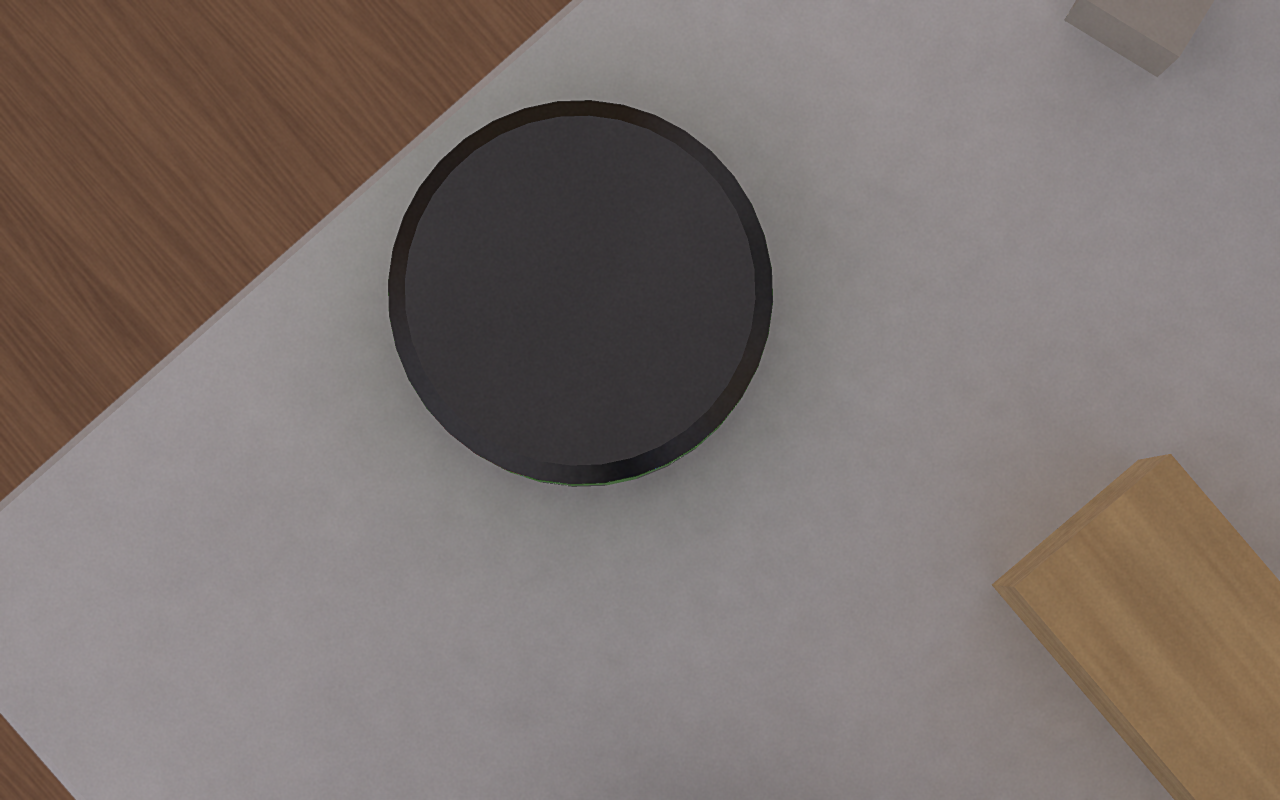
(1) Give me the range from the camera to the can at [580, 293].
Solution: The can at [580, 293] sits about 73.1 cm away.
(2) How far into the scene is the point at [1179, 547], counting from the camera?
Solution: Maybe 71.6 cm.
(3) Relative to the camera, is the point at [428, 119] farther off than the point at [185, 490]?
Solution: Yes
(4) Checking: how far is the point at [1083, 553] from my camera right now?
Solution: 71.6 cm from the camera.
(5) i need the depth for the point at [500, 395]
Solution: Around 73.0 cm.
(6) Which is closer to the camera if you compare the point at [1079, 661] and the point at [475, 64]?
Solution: The point at [1079, 661].
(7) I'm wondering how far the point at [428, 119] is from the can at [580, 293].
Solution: roughly 85.7 cm
